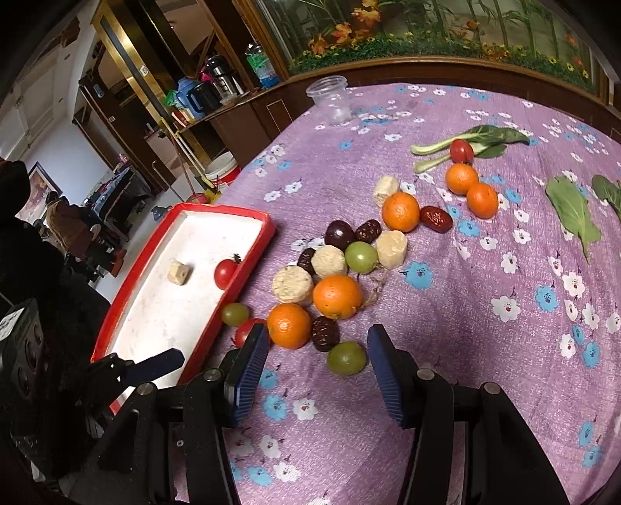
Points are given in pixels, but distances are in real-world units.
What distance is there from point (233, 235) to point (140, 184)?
399.6 cm

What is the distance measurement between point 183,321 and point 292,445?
0.595ft

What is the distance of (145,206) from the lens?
121.90 inches

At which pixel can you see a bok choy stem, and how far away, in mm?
[472, 139], 234 mm

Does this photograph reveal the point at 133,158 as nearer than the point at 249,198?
No

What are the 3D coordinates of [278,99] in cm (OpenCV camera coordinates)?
(-22.1, -97.6, 112.8)

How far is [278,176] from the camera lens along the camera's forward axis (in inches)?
13.75

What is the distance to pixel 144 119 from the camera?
3.228 meters

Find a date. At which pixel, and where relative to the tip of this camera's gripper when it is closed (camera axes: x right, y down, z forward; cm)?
(325, 332), offset (0.5, 1.1, 4.3)

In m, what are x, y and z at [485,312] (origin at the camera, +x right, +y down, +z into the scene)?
(0.126, 0.033, 0.145)

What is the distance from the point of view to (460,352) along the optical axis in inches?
5.43

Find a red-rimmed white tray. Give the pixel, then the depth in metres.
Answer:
(128, 279), 0.279 metres

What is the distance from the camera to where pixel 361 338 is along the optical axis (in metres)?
0.171

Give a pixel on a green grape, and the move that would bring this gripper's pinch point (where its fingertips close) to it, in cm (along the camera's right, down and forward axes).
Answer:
(346, 358), offset (1.9, 2.4, 2.1)

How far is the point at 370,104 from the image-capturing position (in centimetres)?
40.7

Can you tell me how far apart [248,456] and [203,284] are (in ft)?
0.633

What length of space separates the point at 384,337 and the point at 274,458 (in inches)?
5.31

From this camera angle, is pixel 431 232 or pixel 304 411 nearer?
pixel 304 411

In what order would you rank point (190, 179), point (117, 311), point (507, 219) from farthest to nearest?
1. point (190, 179)
2. point (117, 311)
3. point (507, 219)

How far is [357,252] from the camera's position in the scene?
19.3cm

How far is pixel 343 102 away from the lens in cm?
35.7
